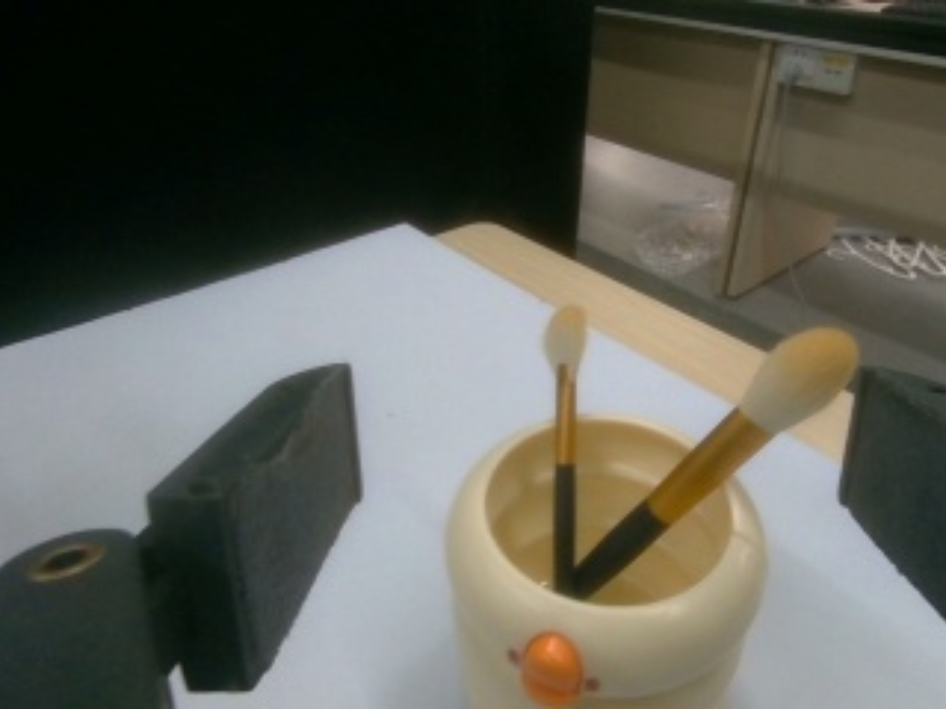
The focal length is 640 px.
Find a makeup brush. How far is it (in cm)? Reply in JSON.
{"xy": [808, 367], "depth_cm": 18.5}
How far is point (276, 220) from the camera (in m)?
0.799
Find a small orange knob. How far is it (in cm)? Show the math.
Position in the image: (551, 672)
Endpoints: (521, 669), (580, 669)
Span in pixels = 580 - 521 = 59 px
Actual span: about 1.6 cm
Depth = focal length * actual span / span in pixels = 640 * 1.6 / 59 = 17.4 cm
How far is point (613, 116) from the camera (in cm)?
222.6
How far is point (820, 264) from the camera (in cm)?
229.0
